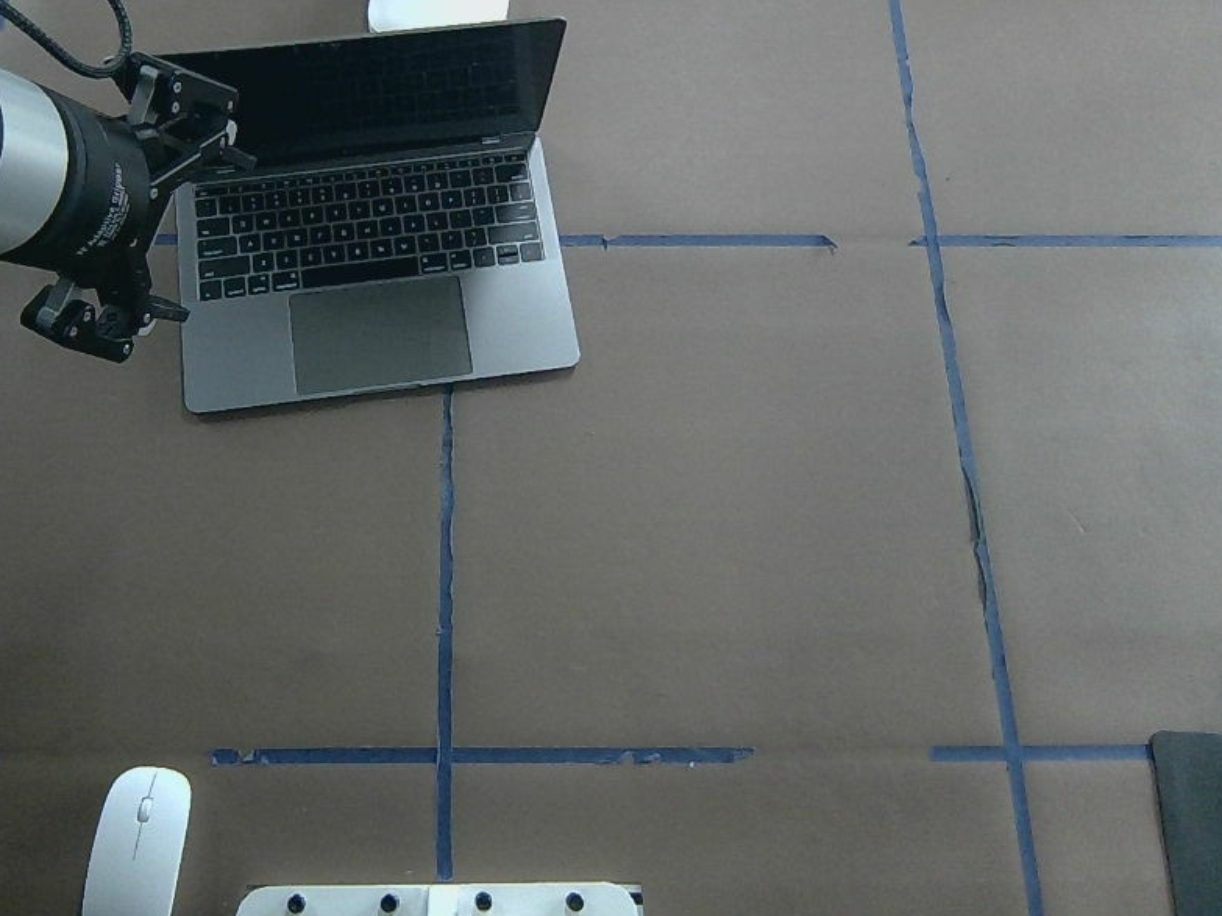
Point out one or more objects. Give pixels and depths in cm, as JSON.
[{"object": "white computer mouse", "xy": [138, 857], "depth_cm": 70.6}, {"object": "grey open laptop", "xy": [355, 213], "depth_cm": 89.5}]
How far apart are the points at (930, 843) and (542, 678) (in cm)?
28.2
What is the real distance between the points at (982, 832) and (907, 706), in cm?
9.1
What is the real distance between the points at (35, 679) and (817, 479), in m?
0.59
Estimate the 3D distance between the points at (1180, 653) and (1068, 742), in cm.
11.4
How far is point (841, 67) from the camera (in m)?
0.97
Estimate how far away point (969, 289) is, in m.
0.89
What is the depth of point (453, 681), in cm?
77.3
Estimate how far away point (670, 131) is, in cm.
93.6
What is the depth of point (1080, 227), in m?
0.90
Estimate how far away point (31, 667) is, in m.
0.77
